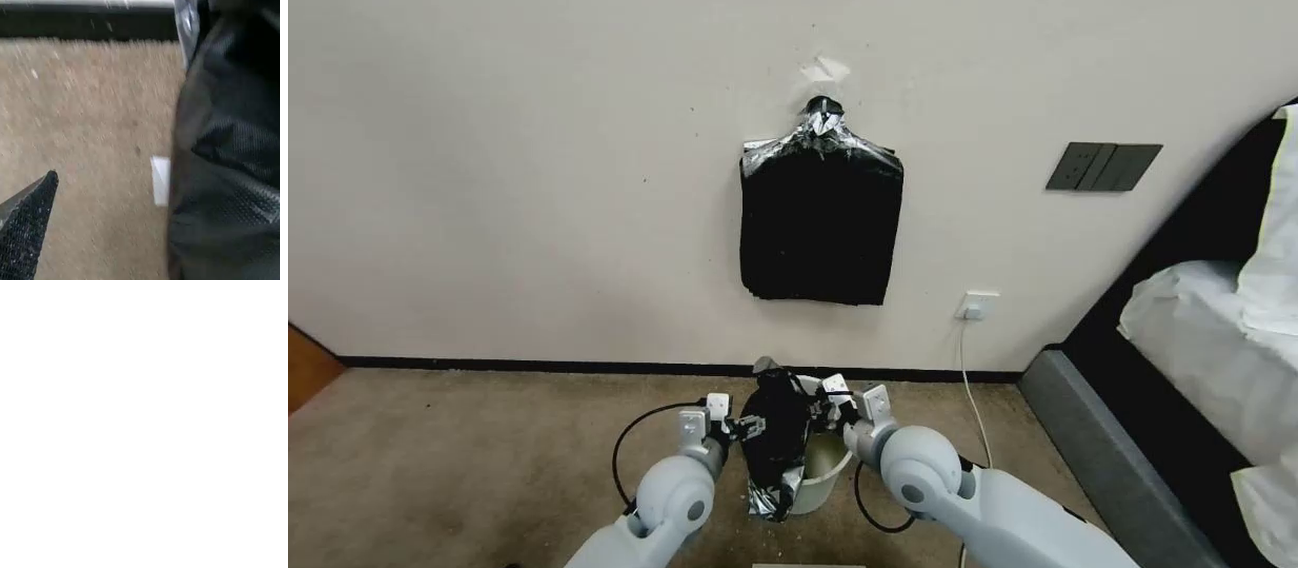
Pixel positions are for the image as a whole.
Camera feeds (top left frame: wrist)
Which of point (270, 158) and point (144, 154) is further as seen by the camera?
point (144, 154)

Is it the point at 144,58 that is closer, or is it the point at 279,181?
the point at 279,181

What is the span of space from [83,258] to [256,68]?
1.005 feet

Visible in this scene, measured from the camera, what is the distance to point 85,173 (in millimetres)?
421

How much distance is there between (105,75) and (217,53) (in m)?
0.360

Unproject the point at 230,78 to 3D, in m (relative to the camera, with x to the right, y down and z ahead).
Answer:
(0.037, -0.019, 0.127)

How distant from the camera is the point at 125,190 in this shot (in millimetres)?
416

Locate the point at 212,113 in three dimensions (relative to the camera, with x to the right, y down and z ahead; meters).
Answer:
(0.029, -0.008, 0.122)

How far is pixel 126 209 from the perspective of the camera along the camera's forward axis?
40.6 cm

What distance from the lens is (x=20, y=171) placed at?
417mm

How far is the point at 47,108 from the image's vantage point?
453mm

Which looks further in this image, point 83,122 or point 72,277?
point 83,122

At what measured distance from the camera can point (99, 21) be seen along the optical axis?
0.480 metres

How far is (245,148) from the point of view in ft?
0.381

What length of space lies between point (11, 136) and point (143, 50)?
0.215 m

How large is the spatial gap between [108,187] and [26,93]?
0.160 metres

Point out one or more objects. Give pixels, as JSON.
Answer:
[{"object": "bag", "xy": [264, 187]}]

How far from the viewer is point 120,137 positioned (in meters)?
0.443
